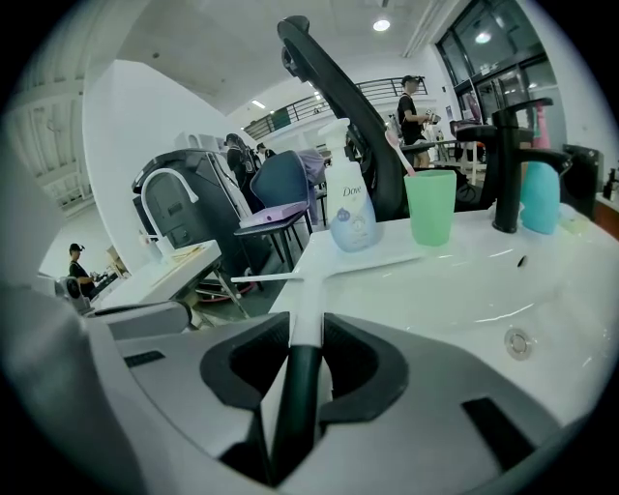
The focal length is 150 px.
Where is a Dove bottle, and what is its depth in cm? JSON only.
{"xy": [350, 208], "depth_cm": 17.5}
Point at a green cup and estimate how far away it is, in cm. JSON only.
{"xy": [431, 204], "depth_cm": 14.1}
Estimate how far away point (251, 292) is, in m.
0.962
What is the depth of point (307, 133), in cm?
471.3
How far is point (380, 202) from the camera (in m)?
0.312
